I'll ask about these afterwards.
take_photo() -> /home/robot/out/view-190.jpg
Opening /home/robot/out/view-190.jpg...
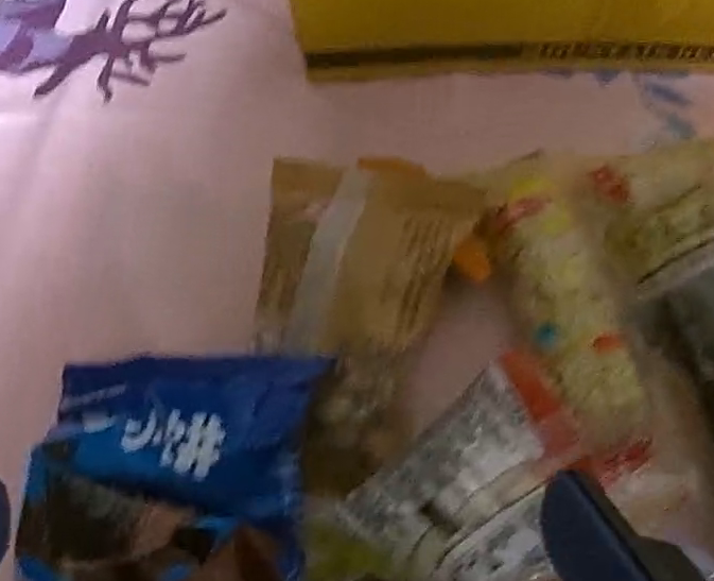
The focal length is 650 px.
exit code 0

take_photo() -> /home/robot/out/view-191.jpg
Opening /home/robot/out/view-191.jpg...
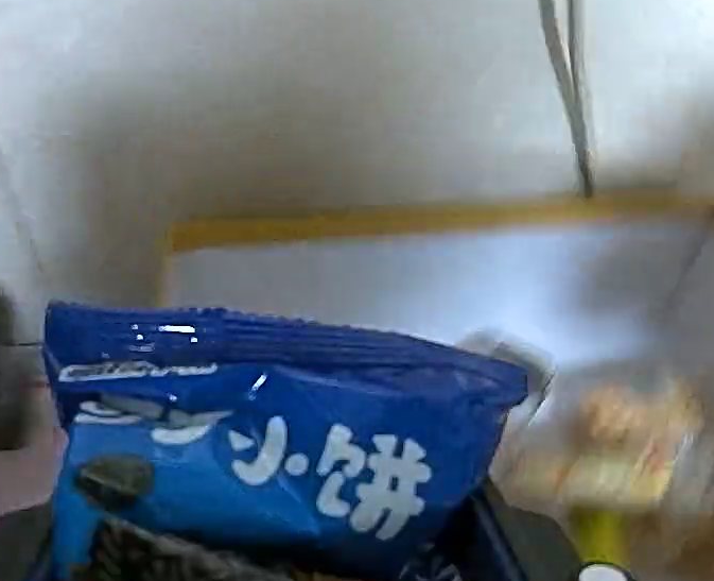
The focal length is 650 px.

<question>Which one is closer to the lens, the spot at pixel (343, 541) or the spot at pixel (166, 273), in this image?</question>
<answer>The spot at pixel (343, 541).</answer>
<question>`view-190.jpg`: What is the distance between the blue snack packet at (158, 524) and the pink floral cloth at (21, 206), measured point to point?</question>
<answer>Roughly 17.3 centimeters.</answer>
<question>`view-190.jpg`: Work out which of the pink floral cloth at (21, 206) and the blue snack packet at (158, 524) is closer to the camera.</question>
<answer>The blue snack packet sits closer.</answer>
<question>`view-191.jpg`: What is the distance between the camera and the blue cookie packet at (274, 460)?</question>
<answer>That's 9.2 centimeters.</answer>
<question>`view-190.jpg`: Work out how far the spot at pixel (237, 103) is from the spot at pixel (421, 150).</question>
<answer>My estimate is 8.2 centimeters.</answer>
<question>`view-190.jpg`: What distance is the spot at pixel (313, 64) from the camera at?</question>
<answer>It's 25.6 centimeters away.</answer>
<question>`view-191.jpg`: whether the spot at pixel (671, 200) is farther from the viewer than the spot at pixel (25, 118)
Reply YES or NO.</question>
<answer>YES</answer>
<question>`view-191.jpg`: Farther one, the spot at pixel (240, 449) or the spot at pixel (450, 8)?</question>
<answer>The spot at pixel (450, 8), by depth.</answer>
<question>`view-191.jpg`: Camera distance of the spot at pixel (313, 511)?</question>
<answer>Its depth is about 9.2 centimeters.</answer>
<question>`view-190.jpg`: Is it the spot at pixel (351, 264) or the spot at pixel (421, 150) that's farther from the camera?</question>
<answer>Probably the spot at pixel (421, 150).</answer>
